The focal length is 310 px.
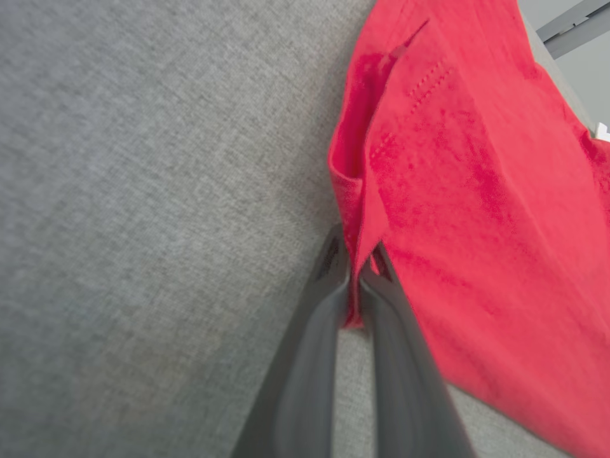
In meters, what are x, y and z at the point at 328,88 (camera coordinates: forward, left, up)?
(0.111, -0.009, 0.052)

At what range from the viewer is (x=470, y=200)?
0.414 ft

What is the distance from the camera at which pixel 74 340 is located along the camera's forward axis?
75 millimetres

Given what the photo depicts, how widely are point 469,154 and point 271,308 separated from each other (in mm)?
102

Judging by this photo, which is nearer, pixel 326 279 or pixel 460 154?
pixel 326 279

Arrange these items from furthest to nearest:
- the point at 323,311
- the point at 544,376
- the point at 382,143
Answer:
the point at 544,376
the point at 382,143
the point at 323,311

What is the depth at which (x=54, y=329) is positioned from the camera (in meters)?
0.07

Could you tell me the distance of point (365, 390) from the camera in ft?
0.33

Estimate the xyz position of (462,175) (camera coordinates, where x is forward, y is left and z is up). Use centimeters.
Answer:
(12.4, -6.8, 2.3)

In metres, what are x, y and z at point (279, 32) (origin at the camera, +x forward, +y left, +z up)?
(0.105, 0.009, 0.068)

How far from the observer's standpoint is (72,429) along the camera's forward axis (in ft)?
0.24

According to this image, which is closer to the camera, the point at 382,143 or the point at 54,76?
the point at 54,76

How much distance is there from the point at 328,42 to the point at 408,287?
97mm

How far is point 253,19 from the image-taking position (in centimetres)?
10.1

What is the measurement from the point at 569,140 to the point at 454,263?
0.18 m

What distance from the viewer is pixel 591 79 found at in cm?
54.8

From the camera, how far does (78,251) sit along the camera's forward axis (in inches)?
3.02

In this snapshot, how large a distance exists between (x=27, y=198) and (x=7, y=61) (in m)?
0.03

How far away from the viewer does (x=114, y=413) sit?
3.04 inches

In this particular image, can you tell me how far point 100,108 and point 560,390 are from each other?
0.22m

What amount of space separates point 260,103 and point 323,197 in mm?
36

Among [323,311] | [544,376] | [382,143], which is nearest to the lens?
[323,311]

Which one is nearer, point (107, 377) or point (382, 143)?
point (107, 377)
